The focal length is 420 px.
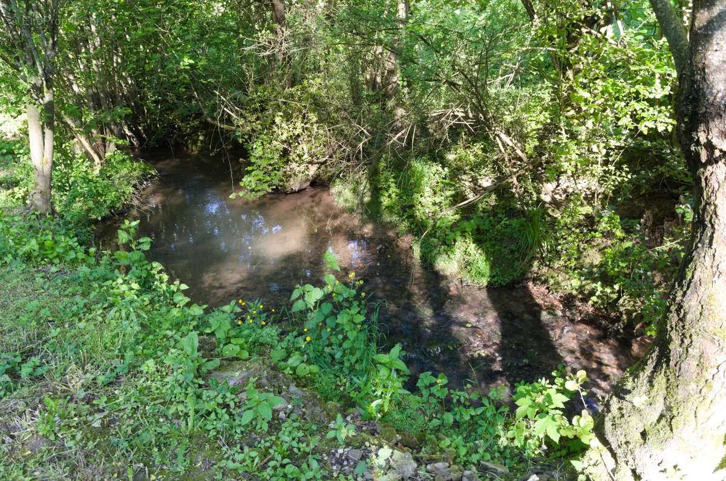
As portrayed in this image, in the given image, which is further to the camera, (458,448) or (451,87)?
(451,87)

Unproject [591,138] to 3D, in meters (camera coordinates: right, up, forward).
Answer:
(2.94, 1.31, 5.44)

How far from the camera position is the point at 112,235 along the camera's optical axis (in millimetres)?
9039

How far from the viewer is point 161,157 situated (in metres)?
15.4

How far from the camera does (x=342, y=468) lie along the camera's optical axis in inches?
111

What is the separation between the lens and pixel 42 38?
6.55m

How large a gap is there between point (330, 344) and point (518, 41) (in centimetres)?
488

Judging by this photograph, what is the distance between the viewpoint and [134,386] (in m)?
3.29

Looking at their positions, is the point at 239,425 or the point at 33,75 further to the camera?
the point at 33,75

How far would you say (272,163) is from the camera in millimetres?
10406

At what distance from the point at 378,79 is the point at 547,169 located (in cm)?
475

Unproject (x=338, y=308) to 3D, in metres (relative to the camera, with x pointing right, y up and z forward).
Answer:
(-0.34, -0.96, 5.95)

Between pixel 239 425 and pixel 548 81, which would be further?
pixel 548 81

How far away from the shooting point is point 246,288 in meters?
7.15

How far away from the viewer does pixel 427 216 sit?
8.09 meters

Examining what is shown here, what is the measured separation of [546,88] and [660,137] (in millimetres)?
1640

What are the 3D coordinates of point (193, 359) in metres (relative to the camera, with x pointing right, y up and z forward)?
(-1.39, -0.97, 3.47)

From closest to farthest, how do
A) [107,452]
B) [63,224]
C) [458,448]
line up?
[107,452]
[458,448]
[63,224]

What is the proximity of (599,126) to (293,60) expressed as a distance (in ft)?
20.4

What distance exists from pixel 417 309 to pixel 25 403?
4771 mm

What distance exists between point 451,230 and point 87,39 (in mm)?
9764

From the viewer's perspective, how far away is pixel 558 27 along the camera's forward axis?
529 cm

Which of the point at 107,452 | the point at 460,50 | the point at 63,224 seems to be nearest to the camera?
the point at 107,452
